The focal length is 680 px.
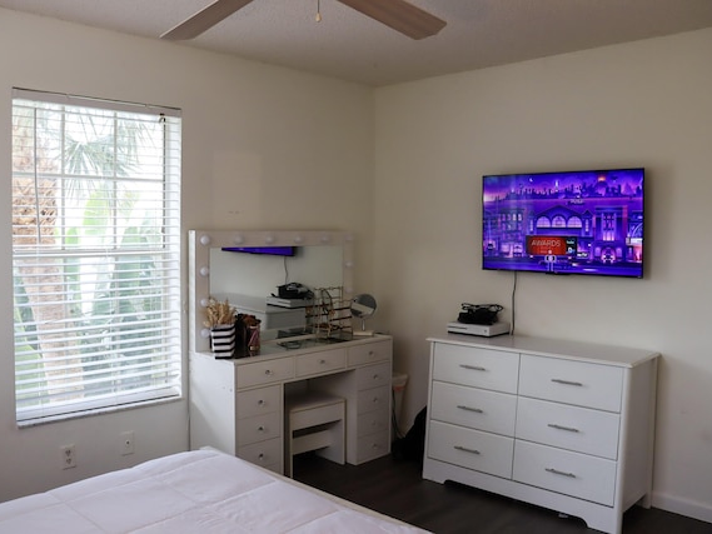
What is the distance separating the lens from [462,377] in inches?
155

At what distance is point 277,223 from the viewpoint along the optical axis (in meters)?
4.33

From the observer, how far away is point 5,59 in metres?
3.17

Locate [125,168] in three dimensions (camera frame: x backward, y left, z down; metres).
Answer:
(-3.66, 1.26, -0.54)

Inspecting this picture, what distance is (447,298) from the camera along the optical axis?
15.1 ft

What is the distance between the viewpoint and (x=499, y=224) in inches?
165

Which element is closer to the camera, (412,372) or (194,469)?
(194,469)

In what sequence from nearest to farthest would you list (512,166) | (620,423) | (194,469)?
(194,469) → (620,423) → (512,166)

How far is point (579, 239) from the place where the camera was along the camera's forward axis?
12.6 feet

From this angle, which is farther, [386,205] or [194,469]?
[386,205]

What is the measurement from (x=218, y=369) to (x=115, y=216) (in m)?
1.00

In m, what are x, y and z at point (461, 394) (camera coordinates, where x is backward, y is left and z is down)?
(-3.94, -0.61, 0.74)

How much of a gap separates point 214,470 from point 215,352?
126 cm

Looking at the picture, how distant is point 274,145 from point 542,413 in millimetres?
2277

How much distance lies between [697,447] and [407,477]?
1.61 meters

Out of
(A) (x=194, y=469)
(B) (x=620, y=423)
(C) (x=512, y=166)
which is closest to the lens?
(A) (x=194, y=469)

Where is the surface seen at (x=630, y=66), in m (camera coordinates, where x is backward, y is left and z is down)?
(-3.75, -1.51, -1.10)

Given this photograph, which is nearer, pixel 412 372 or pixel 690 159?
pixel 690 159

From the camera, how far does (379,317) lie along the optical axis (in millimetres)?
4980

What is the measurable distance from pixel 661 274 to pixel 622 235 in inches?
11.6

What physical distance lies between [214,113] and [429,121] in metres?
1.51

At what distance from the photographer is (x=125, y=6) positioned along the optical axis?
3103 mm

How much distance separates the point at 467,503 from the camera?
12.3 feet
